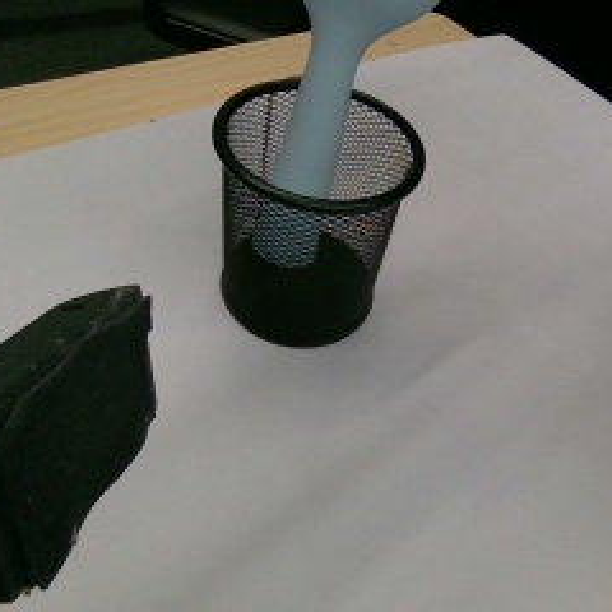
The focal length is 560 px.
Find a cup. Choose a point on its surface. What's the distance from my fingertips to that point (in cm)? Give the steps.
Where the fingertips would meet: at (434, 316), depth ≈ 11.2 cm
Cup: at (304, 243), depth ≈ 23.1 cm
Forward = object depth − fingertip depth = 23.1 − 11.2 = 11.9 cm
Right of the fingertips ≈ -4.3 cm
Down from the fingertips ≈ -2.8 cm
Total distance = √(forward² + right² + down²) = √(11.9² + (-4.3)² + (-2.8)²) = 13.0 cm
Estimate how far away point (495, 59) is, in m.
0.538
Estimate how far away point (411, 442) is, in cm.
26.7
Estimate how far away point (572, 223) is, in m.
0.403
